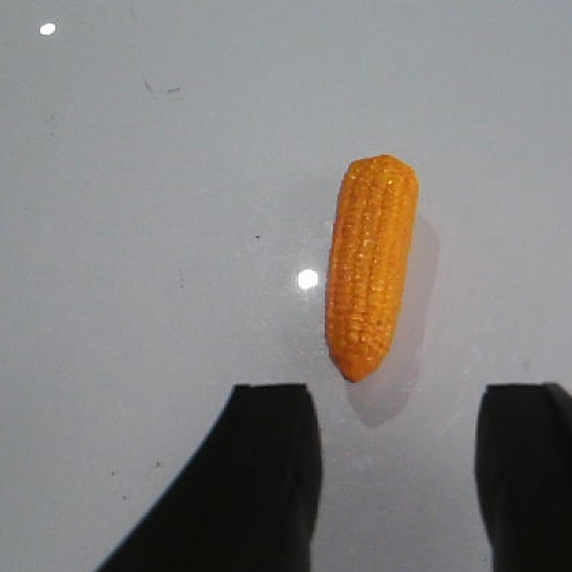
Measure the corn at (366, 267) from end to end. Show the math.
True span ≈ 13.4 cm
Edge pixels: (351, 380), (383, 154)
Apparent span = √((383 - 351)² + (380 - 154)²) = 228 px
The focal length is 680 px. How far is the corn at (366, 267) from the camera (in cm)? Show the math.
Distance = focal length · true span / apparent span = 680 · 13.4 / 228 = 40.0 cm
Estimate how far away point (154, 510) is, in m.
0.085
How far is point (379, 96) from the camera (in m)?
0.487
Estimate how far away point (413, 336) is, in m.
0.383
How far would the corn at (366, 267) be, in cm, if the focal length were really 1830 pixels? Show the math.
Distance = focal length · true span / apparent span = 1830 · 13.4 / 228 = 107.6 cm
